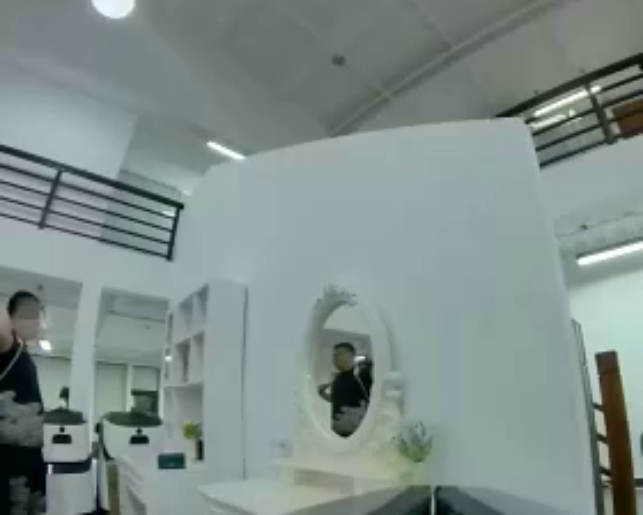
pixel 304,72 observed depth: 5.42 m
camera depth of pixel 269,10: 4.47 m
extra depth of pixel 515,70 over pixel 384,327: 3.32 m
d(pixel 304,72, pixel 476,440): 5.77 m
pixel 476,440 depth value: 0.89 m
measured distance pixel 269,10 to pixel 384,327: 4.92 m
